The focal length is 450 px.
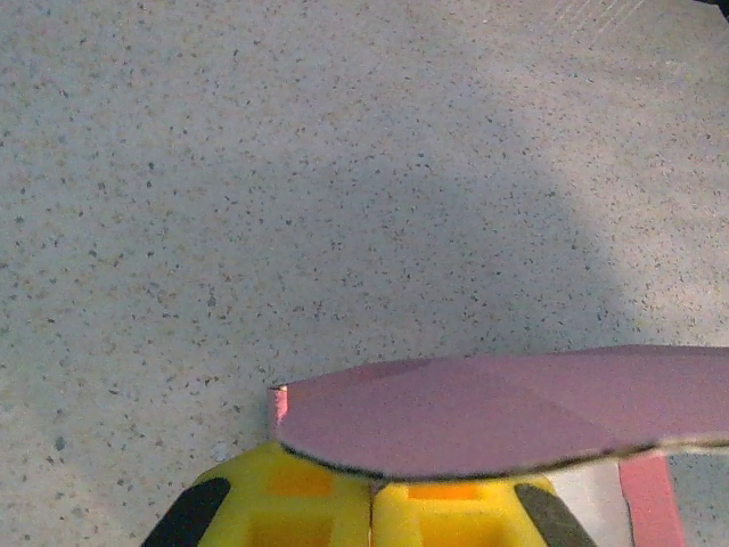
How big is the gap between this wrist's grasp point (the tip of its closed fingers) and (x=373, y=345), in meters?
0.150

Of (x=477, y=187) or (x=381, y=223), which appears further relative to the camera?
(x=477, y=187)

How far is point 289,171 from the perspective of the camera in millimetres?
267

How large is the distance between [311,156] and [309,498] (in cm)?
24.1

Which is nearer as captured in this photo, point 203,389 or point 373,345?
point 203,389

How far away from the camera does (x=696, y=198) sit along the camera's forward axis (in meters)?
0.394

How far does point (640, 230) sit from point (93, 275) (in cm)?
38.0

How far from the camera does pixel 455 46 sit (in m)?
0.363

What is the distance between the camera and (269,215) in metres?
0.252

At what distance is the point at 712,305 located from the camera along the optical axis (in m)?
0.346

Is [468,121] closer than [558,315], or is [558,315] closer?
[558,315]

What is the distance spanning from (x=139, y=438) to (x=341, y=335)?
10.5 centimetres

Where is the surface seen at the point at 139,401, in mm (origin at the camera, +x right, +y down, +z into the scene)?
(-101, 58, 197)

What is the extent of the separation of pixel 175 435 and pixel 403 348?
0.122m

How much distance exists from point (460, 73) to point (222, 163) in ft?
0.689

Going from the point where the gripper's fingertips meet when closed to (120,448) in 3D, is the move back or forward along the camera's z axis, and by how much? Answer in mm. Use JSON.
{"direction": "forward", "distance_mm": 95}

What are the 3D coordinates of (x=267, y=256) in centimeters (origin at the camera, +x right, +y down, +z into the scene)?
(-5.3, -0.9, 24.3)

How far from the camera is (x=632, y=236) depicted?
34.6 centimetres

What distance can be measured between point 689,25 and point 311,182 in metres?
0.541

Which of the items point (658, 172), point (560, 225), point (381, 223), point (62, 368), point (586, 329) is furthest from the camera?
point (658, 172)

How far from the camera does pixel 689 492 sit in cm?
27.3

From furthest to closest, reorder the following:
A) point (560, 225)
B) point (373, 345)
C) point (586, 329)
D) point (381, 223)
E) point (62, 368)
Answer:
point (560, 225), point (586, 329), point (381, 223), point (373, 345), point (62, 368)

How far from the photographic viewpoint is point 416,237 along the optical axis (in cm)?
27.9

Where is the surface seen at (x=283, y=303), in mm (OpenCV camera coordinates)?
(-43, 16, 235)

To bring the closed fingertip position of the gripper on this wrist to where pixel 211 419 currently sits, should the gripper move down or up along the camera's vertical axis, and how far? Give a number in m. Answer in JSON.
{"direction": "down", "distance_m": 0.034}

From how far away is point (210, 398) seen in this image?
0.679 feet

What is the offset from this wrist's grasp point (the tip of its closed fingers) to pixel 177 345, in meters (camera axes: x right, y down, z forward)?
(-0.091, 0.001, 0.118)
